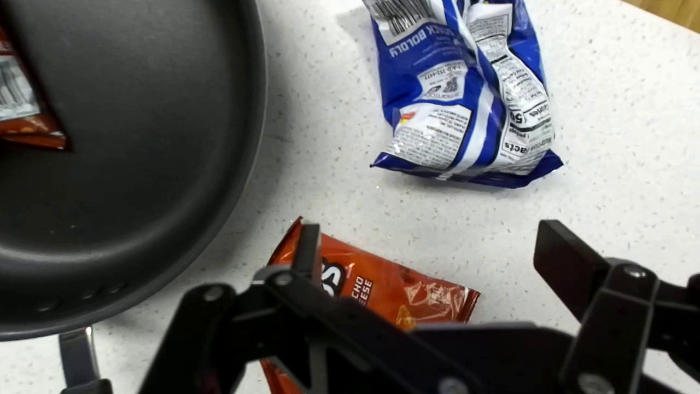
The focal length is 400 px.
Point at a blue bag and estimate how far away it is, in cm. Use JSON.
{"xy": [465, 98], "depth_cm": 22.5}
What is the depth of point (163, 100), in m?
0.252
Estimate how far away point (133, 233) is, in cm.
26.1
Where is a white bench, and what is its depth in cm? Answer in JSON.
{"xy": [322, 137], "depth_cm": 27.0}
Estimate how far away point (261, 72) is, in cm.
20.0
